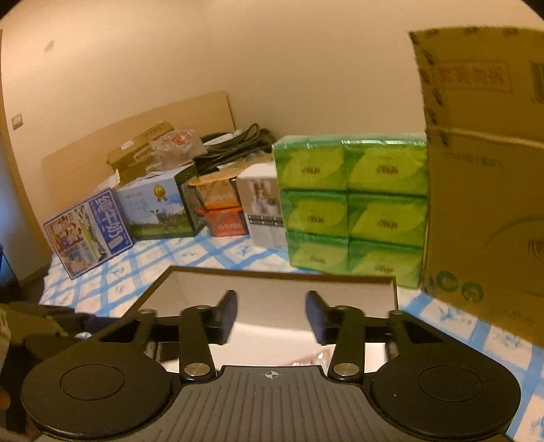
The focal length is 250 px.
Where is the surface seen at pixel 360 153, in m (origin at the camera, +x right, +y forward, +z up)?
(0.133, 0.351, 0.122)

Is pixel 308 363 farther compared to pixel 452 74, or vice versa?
pixel 308 363

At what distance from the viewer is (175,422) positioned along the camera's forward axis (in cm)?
3.8

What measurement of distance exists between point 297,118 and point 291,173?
0.896 meters

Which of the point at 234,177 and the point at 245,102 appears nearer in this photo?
the point at 234,177

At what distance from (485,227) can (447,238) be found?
0.066m

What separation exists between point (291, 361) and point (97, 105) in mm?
1707

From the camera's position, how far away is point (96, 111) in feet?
3.832

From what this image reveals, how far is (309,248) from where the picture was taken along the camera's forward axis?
48.1cm

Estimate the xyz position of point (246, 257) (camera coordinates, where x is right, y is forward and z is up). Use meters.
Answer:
(-0.059, 0.592, -0.054)

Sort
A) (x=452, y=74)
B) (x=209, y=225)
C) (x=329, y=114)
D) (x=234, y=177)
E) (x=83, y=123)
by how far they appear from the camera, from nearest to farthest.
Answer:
(x=452, y=74)
(x=234, y=177)
(x=209, y=225)
(x=329, y=114)
(x=83, y=123)

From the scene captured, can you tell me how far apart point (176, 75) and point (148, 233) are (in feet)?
4.072

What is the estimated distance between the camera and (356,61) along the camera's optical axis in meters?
0.776

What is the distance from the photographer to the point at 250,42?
1.155m

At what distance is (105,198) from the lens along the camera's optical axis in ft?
2.331

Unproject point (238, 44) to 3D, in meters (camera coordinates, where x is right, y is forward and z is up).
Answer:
(-0.203, 1.231, 1.166)

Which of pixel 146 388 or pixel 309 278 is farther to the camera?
pixel 309 278

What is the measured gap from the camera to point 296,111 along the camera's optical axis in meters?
1.172

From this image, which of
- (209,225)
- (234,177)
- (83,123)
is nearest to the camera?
(234,177)

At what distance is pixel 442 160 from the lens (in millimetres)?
257

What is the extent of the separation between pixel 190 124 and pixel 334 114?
980mm

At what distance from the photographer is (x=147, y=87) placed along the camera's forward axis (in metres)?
1.309

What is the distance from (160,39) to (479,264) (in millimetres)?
1982
